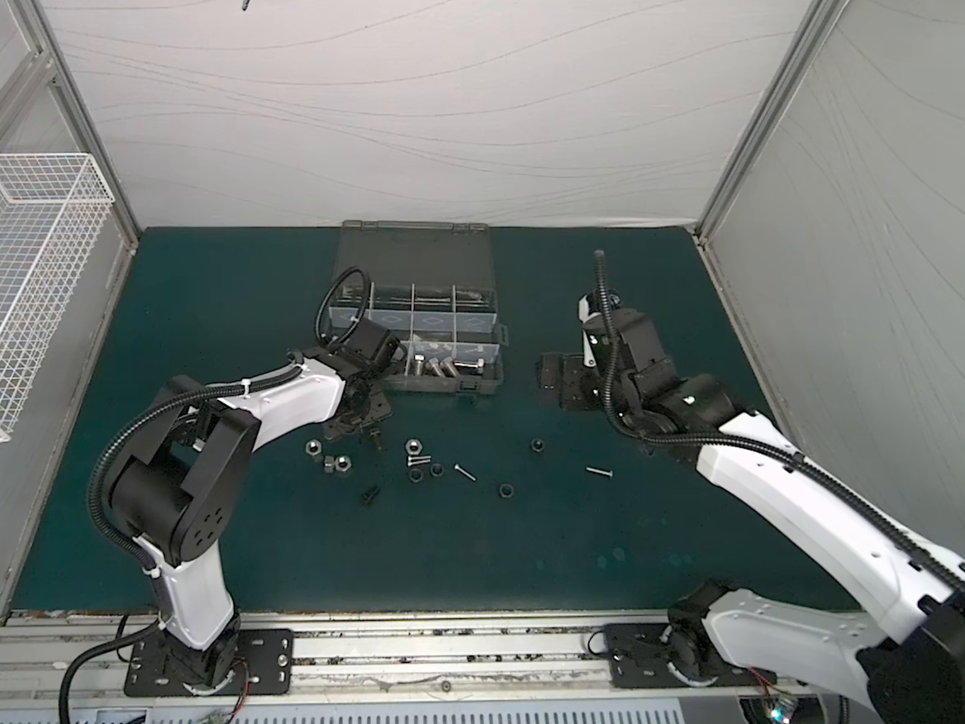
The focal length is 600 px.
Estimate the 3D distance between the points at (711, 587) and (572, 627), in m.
0.192
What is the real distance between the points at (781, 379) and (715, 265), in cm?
28.7
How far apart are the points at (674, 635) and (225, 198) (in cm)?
102.5
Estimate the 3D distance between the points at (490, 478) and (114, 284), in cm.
82.5
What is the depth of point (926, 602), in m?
0.409
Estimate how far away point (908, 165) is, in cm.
79.9
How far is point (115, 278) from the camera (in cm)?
122.0
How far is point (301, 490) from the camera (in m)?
0.897
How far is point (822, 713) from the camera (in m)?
0.721
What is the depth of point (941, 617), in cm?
39.8
